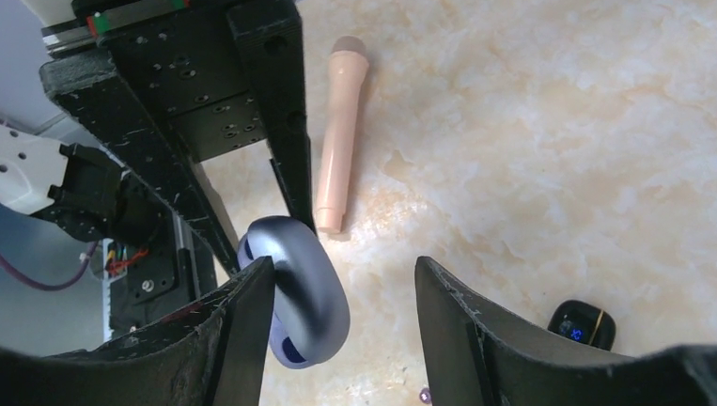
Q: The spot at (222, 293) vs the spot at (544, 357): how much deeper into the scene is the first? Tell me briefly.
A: Something like 4.1 cm.
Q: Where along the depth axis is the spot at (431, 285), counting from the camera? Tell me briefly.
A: 12.0 cm.
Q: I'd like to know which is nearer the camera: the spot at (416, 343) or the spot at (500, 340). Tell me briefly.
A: The spot at (500, 340), it seems.
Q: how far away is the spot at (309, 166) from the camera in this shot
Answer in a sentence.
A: The spot at (309, 166) sits about 16.9 cm away.
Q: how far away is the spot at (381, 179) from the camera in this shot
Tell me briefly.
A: Roughly 44.3 cm from the viewpoint.
